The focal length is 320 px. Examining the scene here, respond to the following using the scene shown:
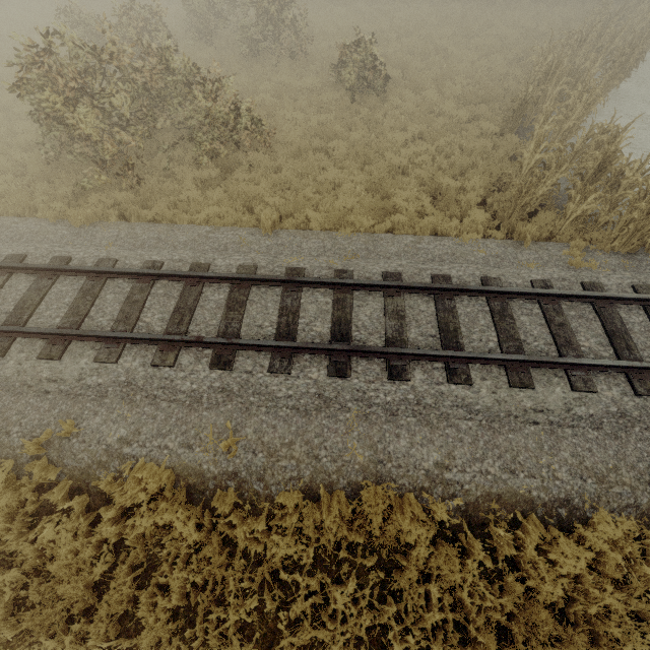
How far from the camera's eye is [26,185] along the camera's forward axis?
9.63 meters

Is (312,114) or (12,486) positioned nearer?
(12,486)

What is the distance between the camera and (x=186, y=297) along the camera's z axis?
654 cm

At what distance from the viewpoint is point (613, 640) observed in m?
4.00

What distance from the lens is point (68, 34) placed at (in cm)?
1273

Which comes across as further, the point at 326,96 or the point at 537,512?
the point at 326,96

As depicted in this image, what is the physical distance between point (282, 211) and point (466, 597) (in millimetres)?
8660

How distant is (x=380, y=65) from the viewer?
39.6 ft

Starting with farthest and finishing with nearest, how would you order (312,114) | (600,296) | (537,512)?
(312,114), (600,296), (537,512)

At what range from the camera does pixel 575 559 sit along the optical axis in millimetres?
4281

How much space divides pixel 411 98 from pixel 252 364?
1239 cm

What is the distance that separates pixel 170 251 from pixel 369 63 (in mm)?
9986

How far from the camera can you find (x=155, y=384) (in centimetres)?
559

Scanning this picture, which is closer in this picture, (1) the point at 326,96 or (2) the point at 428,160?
(2) the point at 428,160

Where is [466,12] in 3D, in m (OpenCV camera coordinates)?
(7.91, -17.45, 18.16)

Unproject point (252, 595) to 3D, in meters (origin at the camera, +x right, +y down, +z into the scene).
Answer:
(-1.01, 3.78, 4.54)

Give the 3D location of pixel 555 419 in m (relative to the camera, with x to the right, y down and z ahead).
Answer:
(3.77, 1.56, 5.32)

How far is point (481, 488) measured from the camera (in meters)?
4.88

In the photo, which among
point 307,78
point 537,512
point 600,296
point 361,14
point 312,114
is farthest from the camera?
point 361,14

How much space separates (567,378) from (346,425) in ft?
12.8

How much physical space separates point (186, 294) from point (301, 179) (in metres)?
5.43

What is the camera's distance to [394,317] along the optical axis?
627 cm

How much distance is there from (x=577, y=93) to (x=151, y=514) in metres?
15.7
